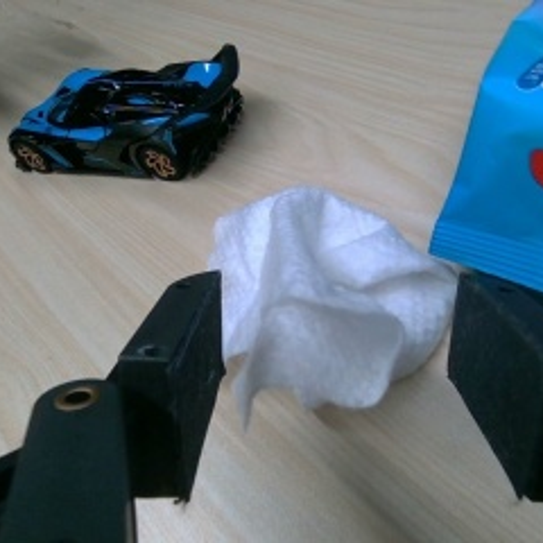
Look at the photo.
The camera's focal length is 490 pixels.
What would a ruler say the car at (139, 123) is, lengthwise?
13.0 centimetres
